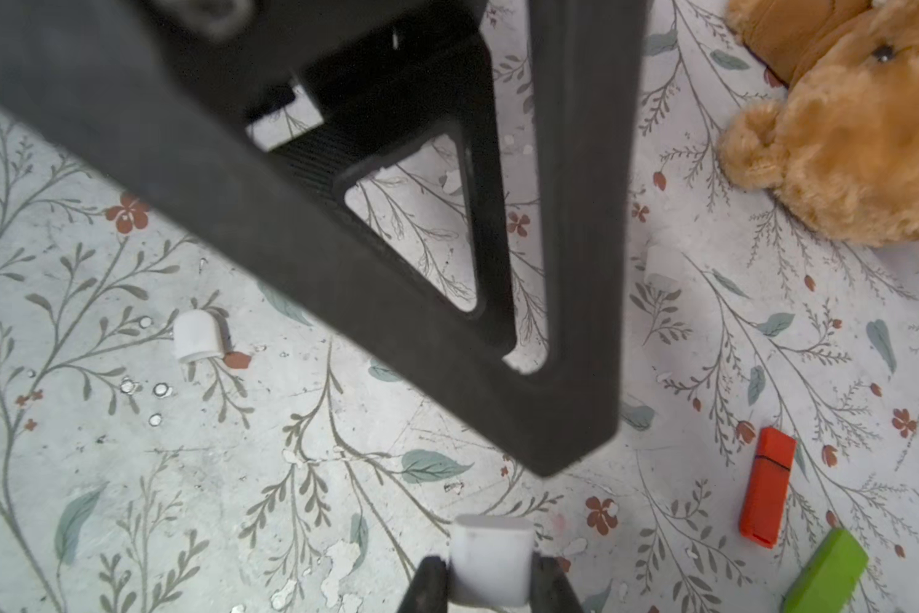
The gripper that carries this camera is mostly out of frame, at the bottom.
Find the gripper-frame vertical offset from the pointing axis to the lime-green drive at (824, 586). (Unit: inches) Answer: Down by 4.0 in
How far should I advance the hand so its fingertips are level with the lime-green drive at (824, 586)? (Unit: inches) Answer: Roughly 2.8 in
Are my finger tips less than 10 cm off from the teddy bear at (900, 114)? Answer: No
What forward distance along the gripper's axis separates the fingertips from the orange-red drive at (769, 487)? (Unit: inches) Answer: Roughly 3.8 in
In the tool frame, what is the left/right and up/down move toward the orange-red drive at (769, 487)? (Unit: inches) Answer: Right by 5.6 in, down by 2.6 in
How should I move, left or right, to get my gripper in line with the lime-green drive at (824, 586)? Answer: Right
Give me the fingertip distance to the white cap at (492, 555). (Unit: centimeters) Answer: Roughly 0.7 cm
